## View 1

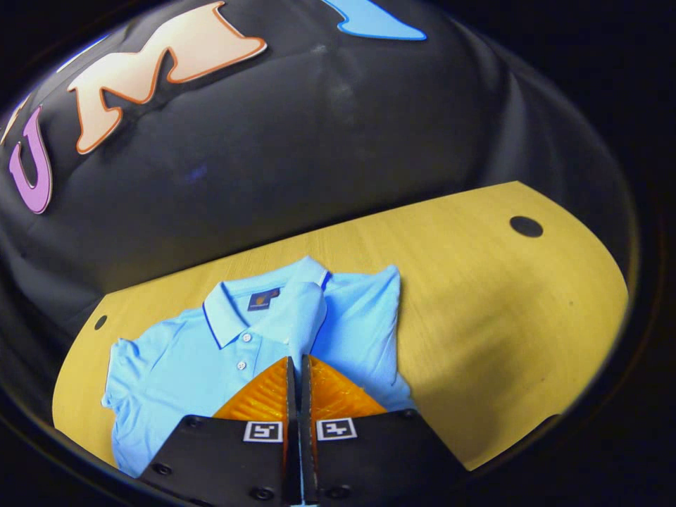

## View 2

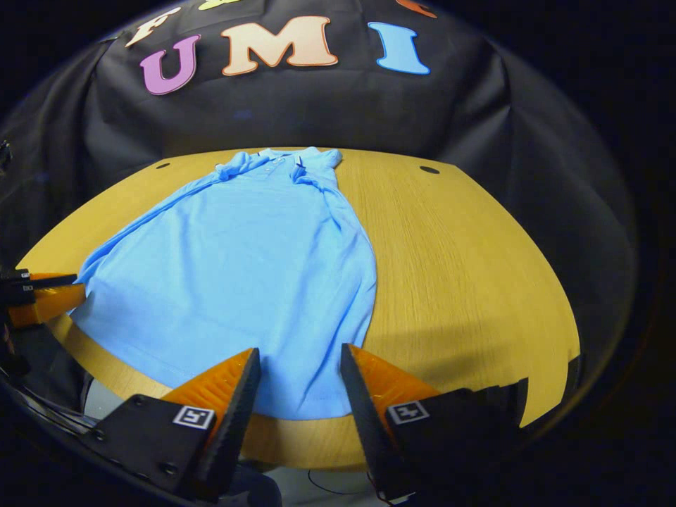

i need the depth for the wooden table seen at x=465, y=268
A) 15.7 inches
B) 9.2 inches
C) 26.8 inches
B) 9.2 inches
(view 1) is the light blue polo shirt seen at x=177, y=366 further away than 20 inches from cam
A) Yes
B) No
B) No
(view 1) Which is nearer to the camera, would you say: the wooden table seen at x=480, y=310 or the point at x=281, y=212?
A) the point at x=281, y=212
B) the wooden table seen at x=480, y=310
B) the wooden table seen at x=480, y=310
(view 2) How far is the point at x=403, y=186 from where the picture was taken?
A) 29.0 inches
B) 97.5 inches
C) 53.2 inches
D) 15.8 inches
D) 15.8 inches
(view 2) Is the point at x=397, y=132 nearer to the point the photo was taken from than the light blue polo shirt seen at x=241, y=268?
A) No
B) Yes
A) No
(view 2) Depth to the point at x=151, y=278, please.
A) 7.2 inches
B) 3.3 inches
A) 7.2 inches
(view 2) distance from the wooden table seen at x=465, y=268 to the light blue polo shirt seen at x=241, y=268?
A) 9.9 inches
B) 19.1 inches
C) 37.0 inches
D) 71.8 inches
A) 9.9 inches
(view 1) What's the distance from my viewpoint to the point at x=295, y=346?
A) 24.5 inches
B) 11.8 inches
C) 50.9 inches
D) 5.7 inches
D) 5.7 inches
